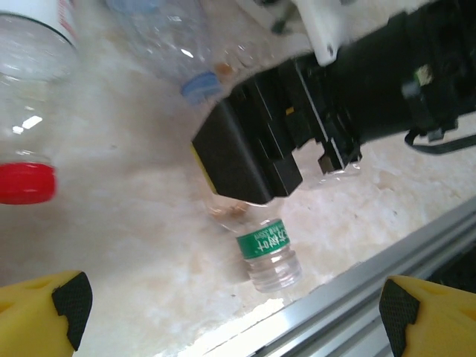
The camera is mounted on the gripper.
Scanning the photo from top to bottom, which of the green-banded bottle at (270, 249) or the red cap at (26, 182) would you reach last? The green-banded bottle
Using screen coordinates where y increases downward, is the dy needed to move a cursor from the green-banded bottle at (270, 249) to the red cap at (26, 182) negative or positive? Negative
Suppose someone at the camera is told the red cap at (26, 182) is rightward of the green-banded bottle at (270, 249). Were they told the truth? No
In which direction, left or right, would the red cap at (26, 182) travel across the frame if it were brought toward the middle? Right
